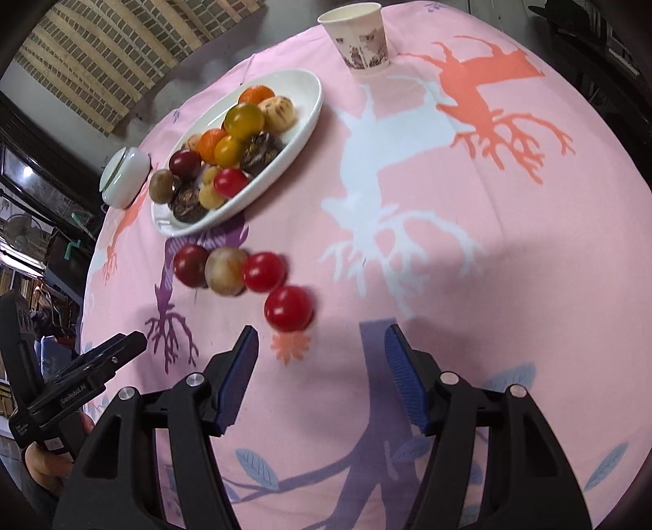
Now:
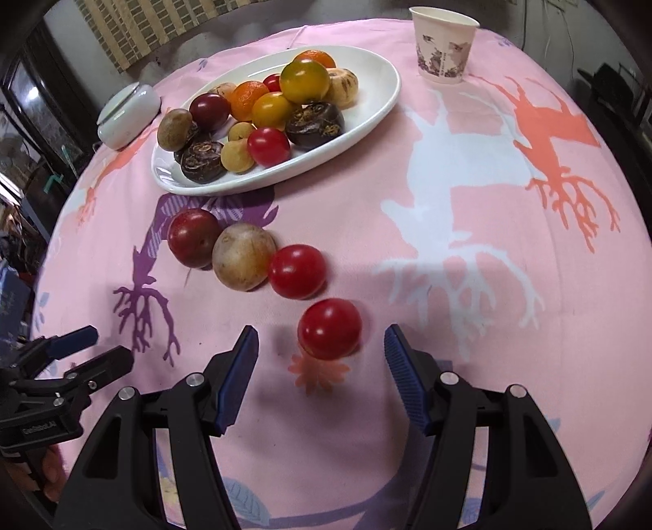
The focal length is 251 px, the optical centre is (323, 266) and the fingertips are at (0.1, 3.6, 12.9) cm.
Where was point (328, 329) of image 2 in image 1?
[285, 308]
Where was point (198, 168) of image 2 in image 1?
[186, 213]
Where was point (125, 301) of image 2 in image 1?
[155, 327]
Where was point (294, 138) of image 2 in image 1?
[248, 170]
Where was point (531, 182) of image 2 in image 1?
[455, 138]
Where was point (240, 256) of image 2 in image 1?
[221, 271]
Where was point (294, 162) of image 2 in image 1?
[244, 192]
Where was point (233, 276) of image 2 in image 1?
[219, 286]
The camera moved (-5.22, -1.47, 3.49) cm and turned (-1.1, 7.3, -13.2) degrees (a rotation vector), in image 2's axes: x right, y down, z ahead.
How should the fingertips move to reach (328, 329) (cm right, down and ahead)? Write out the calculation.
Match in image 1: (285, 308)
Lens distortion: small
With the camera's turn undone = (285, 308) rotated by (1.1, -7.3, 13.2) degrees = (243, 291)
Shift in x = 243 - 328 = -85 px
Pixels from centre = 243 - 323 = -80 px
Depth = (focal length * move right - pixels from centre * move ahead) / shift = (251 * (-5.22) - (-80) * 3.49) / (-85) = (-1310.22 - (-279.2)) / (-85) = -1031.02 / (-85) = 12.1 cm
Right of the camera = (x - centre x) * depth / focal length = (328 - 323) * 12.1 / 251 = 0.2 cm
Down from the camera = (y - centre y) * depth / focal length = (329 - 266) * 12.1 / 251 = 3.0 cm
From the fingertips = (right, down, depth) - fingertips = (0.2, 3.0, 12.1) - (0.1, 3.6, 12.9) = (0.1, -0.6, -0.8) cm
Between the fingers? yes
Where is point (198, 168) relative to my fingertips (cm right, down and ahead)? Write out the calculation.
Match in image 1: (186, 213)
Lens distortion: too large to triangulate
Depth: about 17.2 cm
Right of the camera: about -10.0 cm
Down from the camera: about -7.8 cm
From the fingertips = (right, down, depth) - fingertips = (-10.0, -7.8, 17.2) - (0.1, 3.6, 12.9) = (-10.1, -11.4, 4.3) cm
Between the fingers? no
